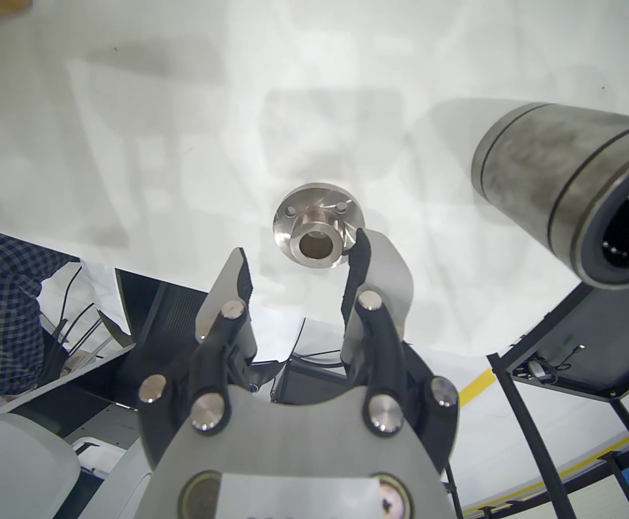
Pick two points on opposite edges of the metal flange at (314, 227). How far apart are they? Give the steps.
Real size ≈ 4.7 cm
Opposite edges: (295, 262), (338, 187)
Size in the image = √((338 − 295)² + (262 − 187)²) = 86 px
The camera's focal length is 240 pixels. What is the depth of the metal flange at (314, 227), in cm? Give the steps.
Distance = focal length × real size / size in the image = 240 × 4.7 / 86 = 13.1 cm
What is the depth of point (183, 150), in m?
0.133
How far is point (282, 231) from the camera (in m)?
0.137
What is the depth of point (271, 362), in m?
0.658
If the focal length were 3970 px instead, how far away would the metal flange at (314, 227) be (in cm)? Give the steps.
Distance = focal length × real size / size in the image = 3970 × 4.7 / 86 = 217.0 cm
